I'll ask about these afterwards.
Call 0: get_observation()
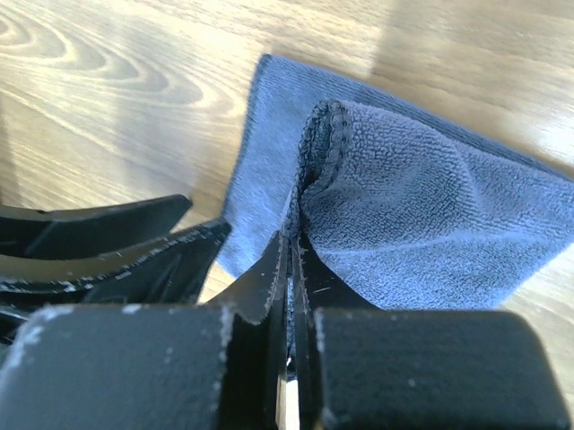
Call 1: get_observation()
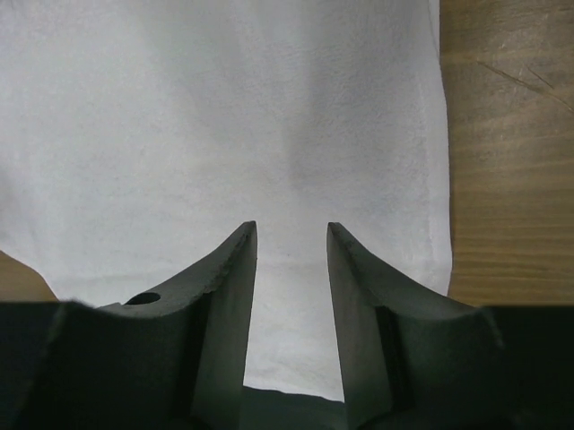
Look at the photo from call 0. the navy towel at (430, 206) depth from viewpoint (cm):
15.3
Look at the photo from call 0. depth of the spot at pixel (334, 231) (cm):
16.3
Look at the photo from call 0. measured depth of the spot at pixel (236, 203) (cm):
22.2
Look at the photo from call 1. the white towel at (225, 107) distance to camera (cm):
20.2
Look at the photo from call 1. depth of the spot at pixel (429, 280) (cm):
21.8
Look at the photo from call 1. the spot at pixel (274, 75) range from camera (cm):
18.5
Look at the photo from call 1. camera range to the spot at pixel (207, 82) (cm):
19.8
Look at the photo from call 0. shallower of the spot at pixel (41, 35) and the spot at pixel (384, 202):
spot at pixel (384, 202)
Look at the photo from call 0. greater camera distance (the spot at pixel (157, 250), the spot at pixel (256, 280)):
spot at pixel (157, 250)
